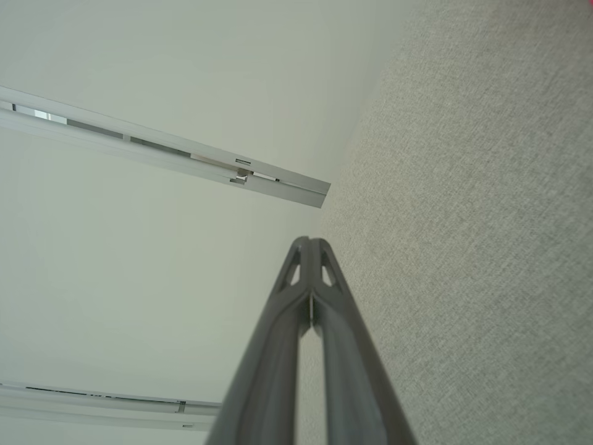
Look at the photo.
Of the point at column 498, row 191 and the point at column 566, row 167, the one in front from the camera's view is the point at column 566, row 167.
The estimated depth of the point at column 458, row 214 from the camera is 18.7 cm.
The point at column 495, row 205 appears at a camera distance of 16.3 cm.
The depth of the point at column 551, row 279 is 12.9 cm.
Of the two, the point at column 444, row 407 and the point at column 401, row 355, the farther is the point at column 401, row 355.
The segment joining the point at column 551, row 279 and the point at column 444, row 407 has a length of 9.2 cm.
